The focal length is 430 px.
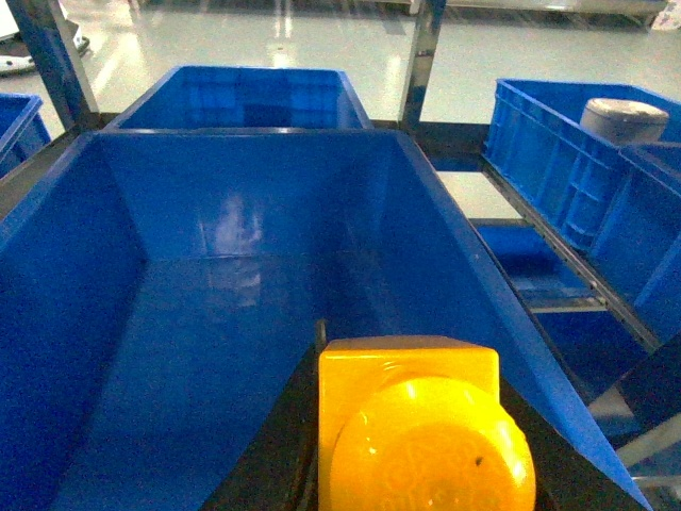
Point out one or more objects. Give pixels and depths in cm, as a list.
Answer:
- orange-yellow brick (420, 427): 5.9 cm

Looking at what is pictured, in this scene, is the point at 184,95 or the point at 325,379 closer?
the point at 325,379

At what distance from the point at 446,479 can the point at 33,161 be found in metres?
0.856

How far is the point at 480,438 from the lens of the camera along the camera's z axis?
0.060m

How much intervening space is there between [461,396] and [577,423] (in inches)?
7.33

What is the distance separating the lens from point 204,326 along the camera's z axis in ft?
1.593

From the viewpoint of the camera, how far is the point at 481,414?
6.2cm

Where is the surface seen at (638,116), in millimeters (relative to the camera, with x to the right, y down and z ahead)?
(533, -272, 788)

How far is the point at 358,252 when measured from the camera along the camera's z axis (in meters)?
0.592

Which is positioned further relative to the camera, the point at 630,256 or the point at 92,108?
the point at 92,108

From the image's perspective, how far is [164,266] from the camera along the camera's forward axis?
560mm

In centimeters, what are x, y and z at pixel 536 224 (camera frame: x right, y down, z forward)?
(34.2, -7.3, 78.4)

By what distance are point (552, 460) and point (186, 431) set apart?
0.386m

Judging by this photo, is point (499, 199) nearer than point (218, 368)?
No

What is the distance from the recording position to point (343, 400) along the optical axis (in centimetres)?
7.0

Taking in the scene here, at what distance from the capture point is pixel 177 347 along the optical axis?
0.458 metres

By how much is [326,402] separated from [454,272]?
28.5 centimetres

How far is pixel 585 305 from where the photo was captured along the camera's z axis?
63.5cm
